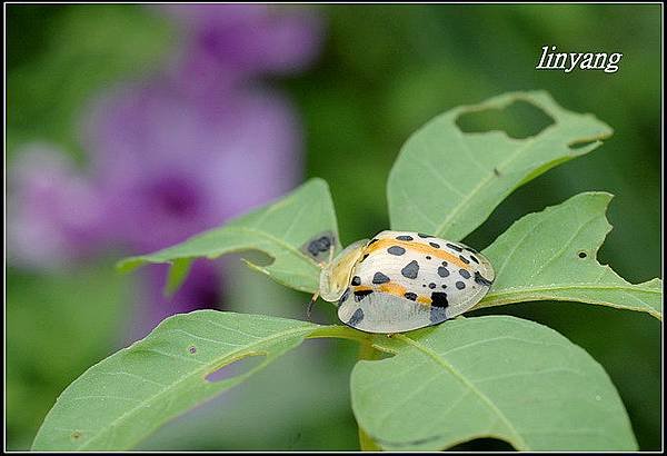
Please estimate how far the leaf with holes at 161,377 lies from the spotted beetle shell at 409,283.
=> about 2 centimeters
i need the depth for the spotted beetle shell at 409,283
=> about 12 centimeters
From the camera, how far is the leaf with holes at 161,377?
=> about 11 centimeters
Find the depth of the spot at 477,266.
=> about 12 centimeters
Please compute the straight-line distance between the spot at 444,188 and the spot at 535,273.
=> about 2 centimeters
